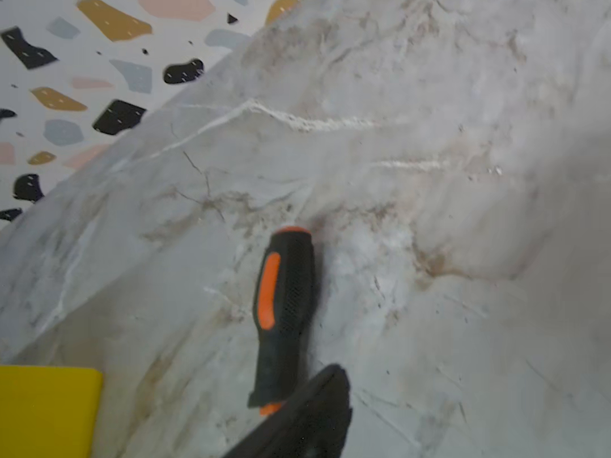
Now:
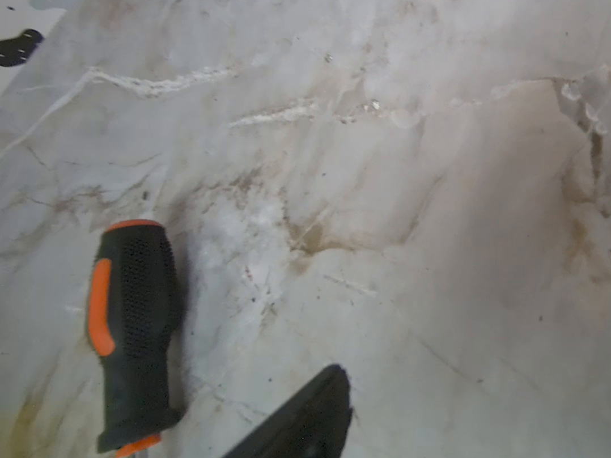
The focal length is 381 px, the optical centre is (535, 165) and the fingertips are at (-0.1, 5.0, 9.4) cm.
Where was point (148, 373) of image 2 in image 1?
[290, 350]
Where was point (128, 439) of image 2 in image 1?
[270, 400]
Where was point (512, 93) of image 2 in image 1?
out of view
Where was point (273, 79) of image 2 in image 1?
[413, 136]
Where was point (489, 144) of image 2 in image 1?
[590, 215]
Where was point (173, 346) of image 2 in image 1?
[305, 333]
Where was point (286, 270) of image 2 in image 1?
[411, 286]
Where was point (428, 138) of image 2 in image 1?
[540, 202]
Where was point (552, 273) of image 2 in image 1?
out of view
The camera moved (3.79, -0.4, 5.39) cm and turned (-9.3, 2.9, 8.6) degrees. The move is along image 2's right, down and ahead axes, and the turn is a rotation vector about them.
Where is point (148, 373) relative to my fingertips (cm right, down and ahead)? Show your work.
In image 1: (290, 350)
Lens distortion: small
With the camera's turn undone = (290, 350) rotated by (9.3, -2.9, -8.6) degrees = (306, 317)
Parallax in x = 306 − 148 = 158 px
Pixels from centre = 306 − 535 = -229 px
Depth = (focal length × move right − pixels from centre × move ahead) ÷ parallax = (381 × 3.79 − (-229) × 5.39) ÷ 158 = (1443.99 − (-1234.31)) ÷ 158 = 2678.3 ÷ 158 = 17.0 cm
Right of the camera ≈ -17.3 cm
Down from the camera ≈ 8.8 cm
Offset = (right, down, depth) − fingertips = (-17.3, 8.8, 17.0) − (-0.1, 5.0, 9.4) = (-17.2, 3.8, 7.6) cm
Between the fingers? no
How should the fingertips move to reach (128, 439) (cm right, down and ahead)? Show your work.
In image 1: (270, 400)
Lens distortion: small
With the camera's turn undone = (270, 400) rotated by (9.3, -2.9, -8.6) degrees = (298, 363)
Parallax in x = 298 − 128 = 170 px
Pixels from centre = 298 − 535 = -237 px
Depth = (focal length × move right − pixels from centre × move ahead) ÷ parallax = (381 × 3.79 − (-237) × 5.39) ÷ 170 = (1443.99 − (-1277.43)) ÷ 170 = 2721.42 ÷ 170 = 16.0 cm
Right of the camera ≈ -17.2 cm
Down from the camera ≈ 10.8 cm
Offset = (right, down, depth) − fingertips = (-17.2, 10.8, 16.0) − (-0.1, 5.0, 9.4) = (-17.1, 5.8, 6.6) cm
Between the fingers? no
